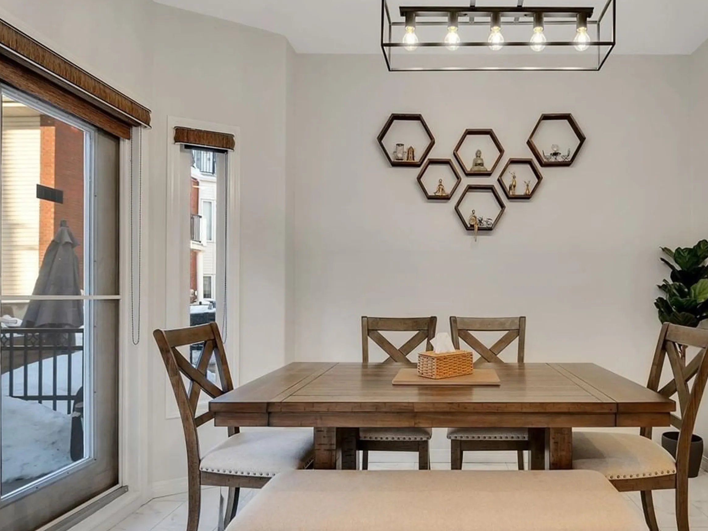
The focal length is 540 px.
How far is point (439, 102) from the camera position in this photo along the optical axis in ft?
11.7

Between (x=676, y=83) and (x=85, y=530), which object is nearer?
(x=85, y=530)

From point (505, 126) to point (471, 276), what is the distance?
3.30 feet

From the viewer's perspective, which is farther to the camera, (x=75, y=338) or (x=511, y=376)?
(x=75, y=338)

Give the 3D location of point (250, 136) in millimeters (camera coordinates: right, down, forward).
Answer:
(-564, -737, 3326)

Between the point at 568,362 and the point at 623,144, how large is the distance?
1.47m

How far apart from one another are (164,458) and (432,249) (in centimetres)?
197

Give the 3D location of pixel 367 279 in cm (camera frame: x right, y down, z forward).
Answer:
(11, 10, 358)

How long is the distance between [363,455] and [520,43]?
1.95 meters

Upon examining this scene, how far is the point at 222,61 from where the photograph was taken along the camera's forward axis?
10.8 ft

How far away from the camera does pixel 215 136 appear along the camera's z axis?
3195 mm

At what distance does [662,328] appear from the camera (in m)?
2.16

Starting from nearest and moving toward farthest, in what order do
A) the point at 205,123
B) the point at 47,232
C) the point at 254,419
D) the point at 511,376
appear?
the point at 254,419, the point at 511,376, the point at 47,232, the point at 205,123

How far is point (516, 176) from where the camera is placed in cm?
345

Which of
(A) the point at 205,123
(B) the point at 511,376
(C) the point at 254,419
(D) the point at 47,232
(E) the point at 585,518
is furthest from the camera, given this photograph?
(A) the point at 205,123

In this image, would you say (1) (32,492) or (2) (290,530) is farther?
(1) (32,492)

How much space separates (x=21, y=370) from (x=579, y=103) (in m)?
3.32

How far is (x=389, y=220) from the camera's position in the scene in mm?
3579

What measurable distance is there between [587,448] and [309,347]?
2056mm

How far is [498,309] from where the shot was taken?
3431mm

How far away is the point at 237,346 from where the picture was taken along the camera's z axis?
3229 mm

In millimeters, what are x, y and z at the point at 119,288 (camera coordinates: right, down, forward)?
(-1139, 126, 2926)

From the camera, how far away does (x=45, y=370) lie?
2.48 meters
